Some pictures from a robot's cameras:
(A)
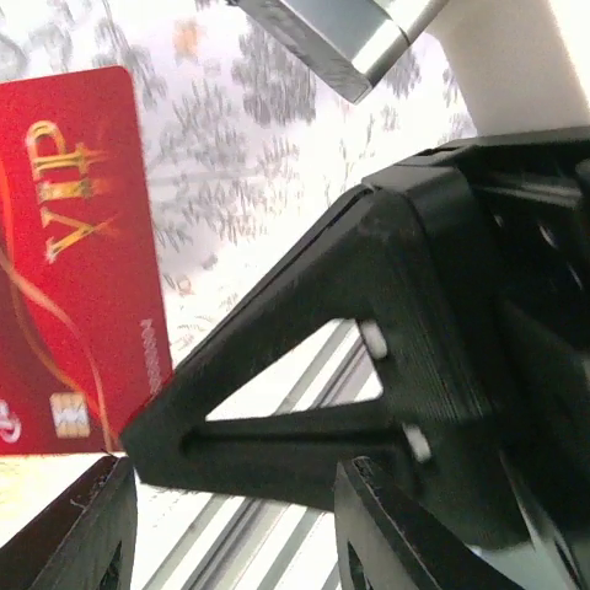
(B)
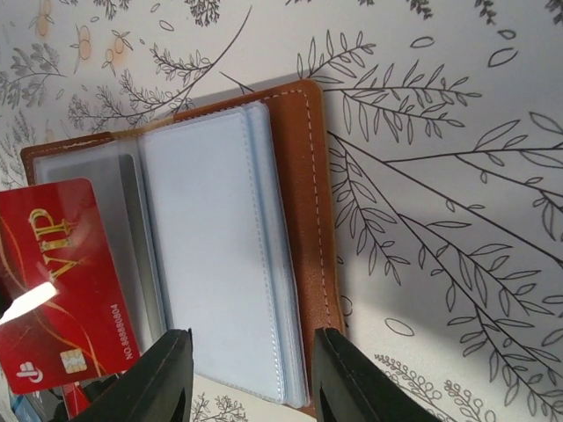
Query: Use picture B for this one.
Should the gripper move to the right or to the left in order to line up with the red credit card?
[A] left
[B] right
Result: [A] left
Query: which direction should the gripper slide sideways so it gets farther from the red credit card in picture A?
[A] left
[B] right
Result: [B] right
